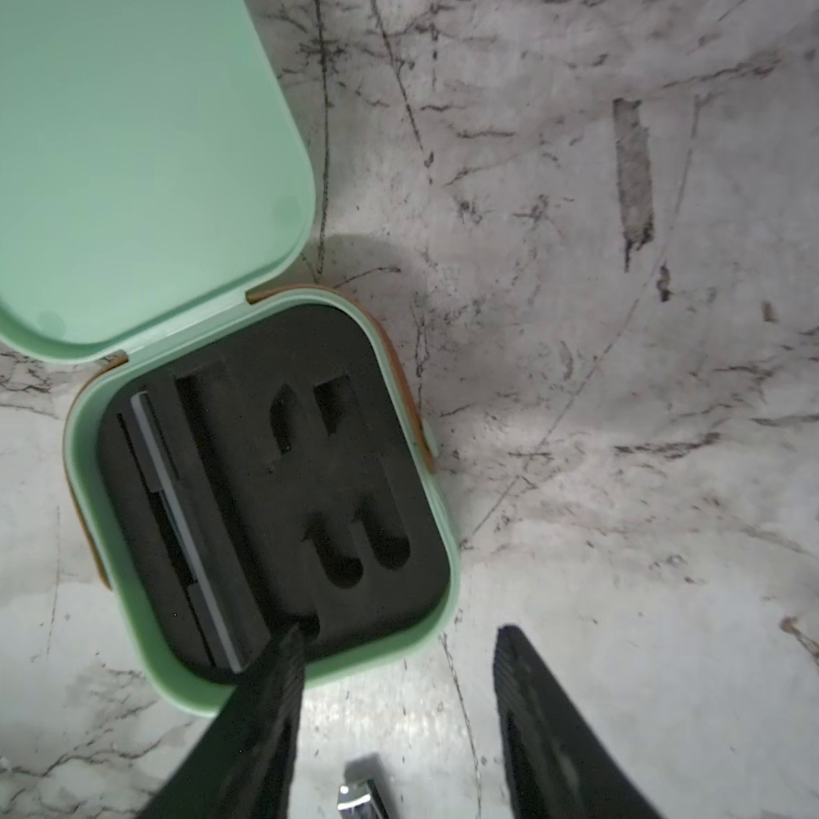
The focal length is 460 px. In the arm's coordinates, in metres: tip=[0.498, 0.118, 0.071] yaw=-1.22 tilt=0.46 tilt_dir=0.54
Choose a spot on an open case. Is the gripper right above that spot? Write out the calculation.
Open case: at (46, 155)
Going straight down, the gripper lands at: (418, 572)
Gap right in the image ≈ -0.087 m
Gap up in the image ≈ 0.104 m
Image right, in the arm's axes = (cos(yaw), sin(yaw)) = (cos(-1.22), sin(-1.22)) = (0.344, -0.939)
Image up, in the arm's axes = (-sin(yaw), cos(yaw)) = (0.939, 0.344)
Move = gap right × image right + gap up × image up = -0.087 × (0.344, -0.939) + 0.104 × (0.939, 0.344) = (0.068, 0.117) m
Goal = tip + move = (0.498, 0.118) + (0.068, 0.117) = (0.566, 0.235) m
Distance to move = √(0.068² + 0.117²) = 0.135 m
Lined up (within 0.02 m)? 0.135 ≥ 0.02, so no
